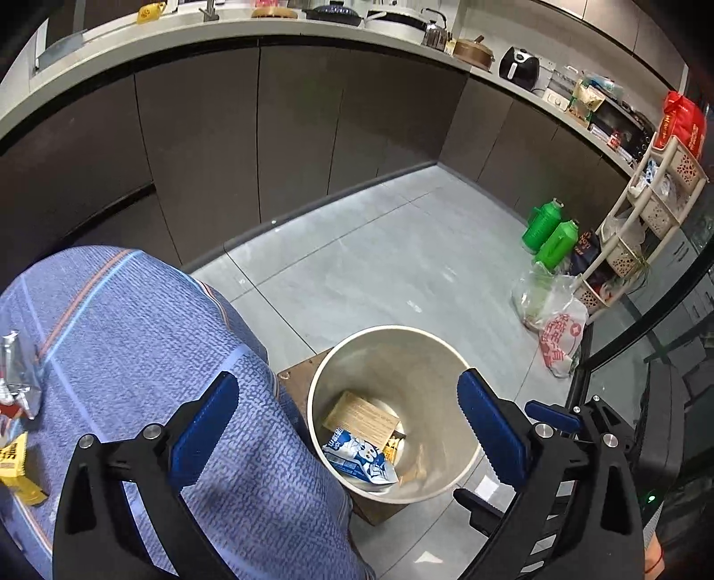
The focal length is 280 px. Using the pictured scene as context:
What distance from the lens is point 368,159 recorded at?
46.28 inches

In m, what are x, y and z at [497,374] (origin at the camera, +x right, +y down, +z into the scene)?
(0.512, 0.266, 0.840)

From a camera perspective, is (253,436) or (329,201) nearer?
(253,436)

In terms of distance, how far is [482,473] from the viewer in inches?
24.81

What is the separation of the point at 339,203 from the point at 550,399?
124.4cm

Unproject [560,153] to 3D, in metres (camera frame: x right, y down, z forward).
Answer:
(1.161, -0.813, 1.030)

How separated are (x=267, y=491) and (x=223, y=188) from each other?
0.849m

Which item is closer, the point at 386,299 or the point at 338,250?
the point at 386,299

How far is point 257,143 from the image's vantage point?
714mm

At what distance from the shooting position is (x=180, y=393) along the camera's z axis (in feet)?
0.457

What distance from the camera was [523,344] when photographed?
934mm

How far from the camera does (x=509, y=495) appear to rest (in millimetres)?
584

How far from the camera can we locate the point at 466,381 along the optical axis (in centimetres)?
10.2

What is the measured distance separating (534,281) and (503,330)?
0.331 m

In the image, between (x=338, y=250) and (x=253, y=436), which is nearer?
(x=253, y=436)

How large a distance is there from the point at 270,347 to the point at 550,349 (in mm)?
1041

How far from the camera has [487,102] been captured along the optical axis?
3.864 ft
